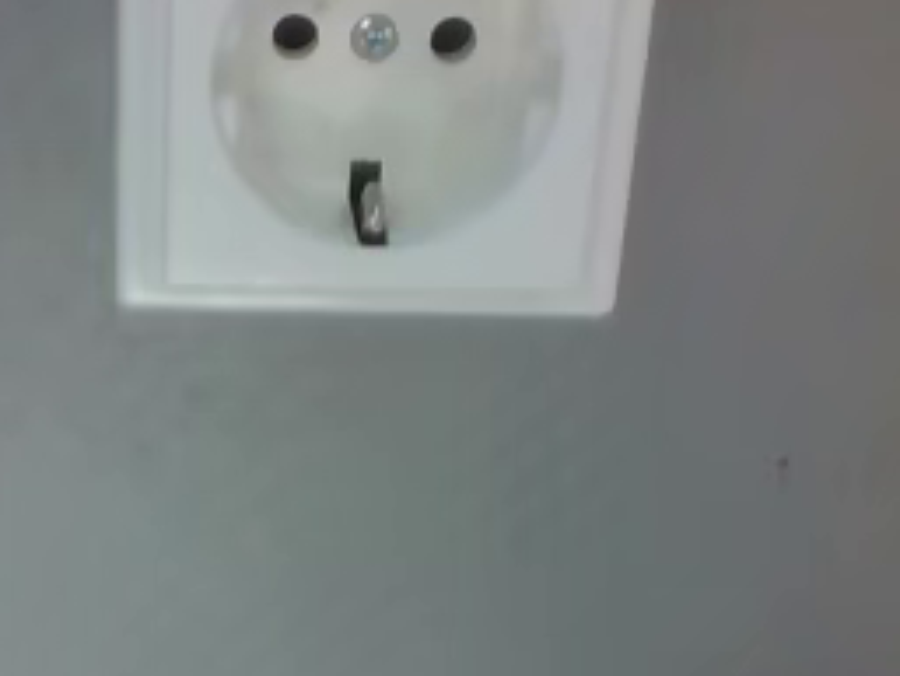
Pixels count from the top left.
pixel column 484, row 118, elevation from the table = 4.0 cm
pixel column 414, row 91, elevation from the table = 3.4 cm
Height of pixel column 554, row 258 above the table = 5.2 cm
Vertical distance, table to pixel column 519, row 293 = 5.1 cm
